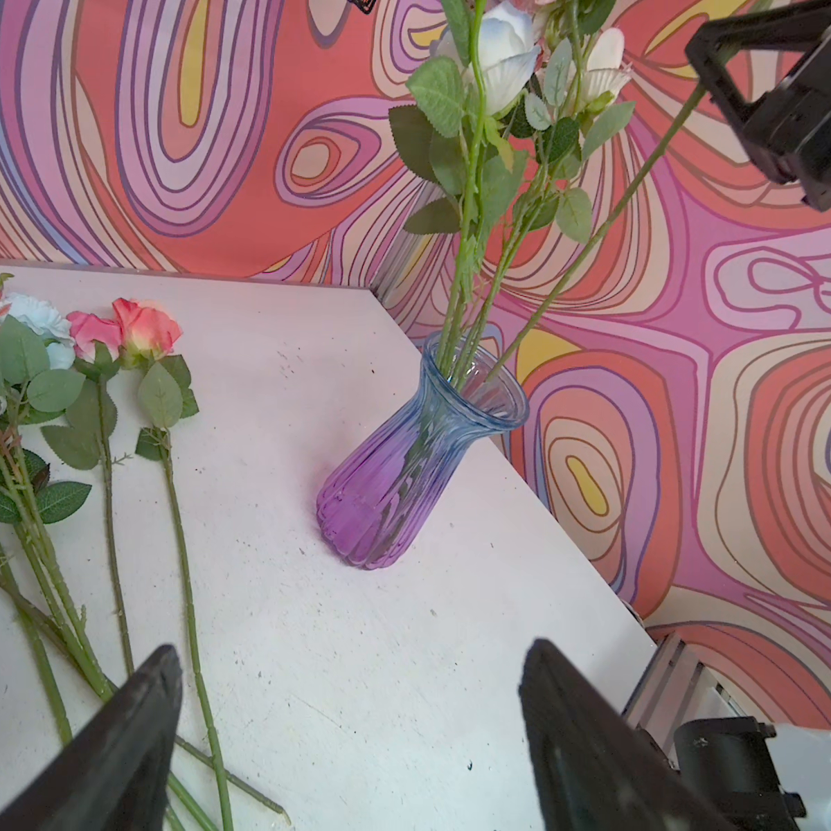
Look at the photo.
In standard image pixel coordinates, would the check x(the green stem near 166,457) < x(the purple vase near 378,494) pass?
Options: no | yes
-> yes
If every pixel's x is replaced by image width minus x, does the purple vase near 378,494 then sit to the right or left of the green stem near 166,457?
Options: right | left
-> left
